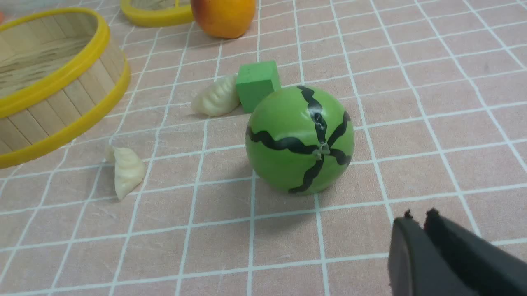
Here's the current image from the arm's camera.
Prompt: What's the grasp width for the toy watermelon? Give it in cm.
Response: Approx. 7.4 centimeters.

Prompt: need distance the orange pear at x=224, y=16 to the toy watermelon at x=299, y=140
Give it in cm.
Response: Approx. 28.4 centimeters.

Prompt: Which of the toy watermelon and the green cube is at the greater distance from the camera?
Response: The green cube.

